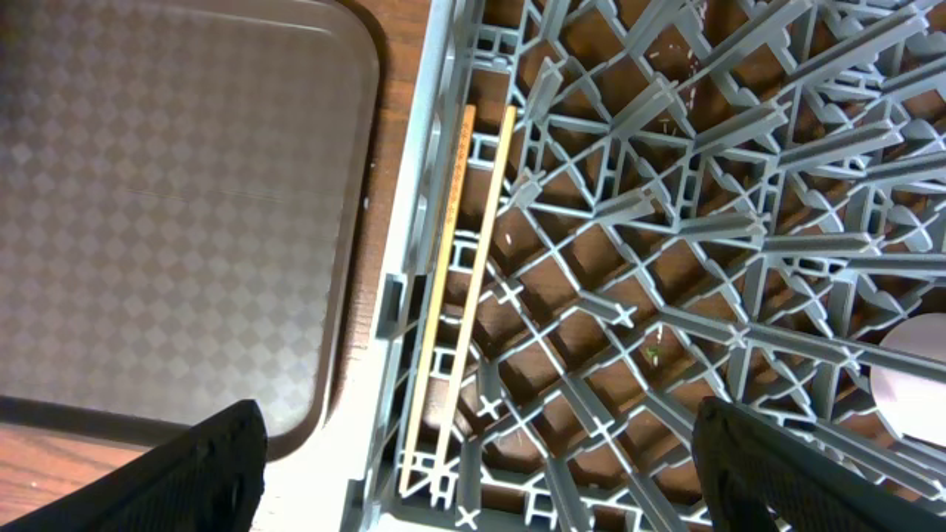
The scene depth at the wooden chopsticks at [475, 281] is 29.1 cm.
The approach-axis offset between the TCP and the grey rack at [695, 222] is 18.8 cm.
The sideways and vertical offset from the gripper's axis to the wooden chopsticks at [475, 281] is 0.3 cm to the right and 6.0 cm down.
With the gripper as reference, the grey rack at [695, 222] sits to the right.
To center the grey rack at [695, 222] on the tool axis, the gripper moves 12.9 cm to the right and 2.1 cm down.
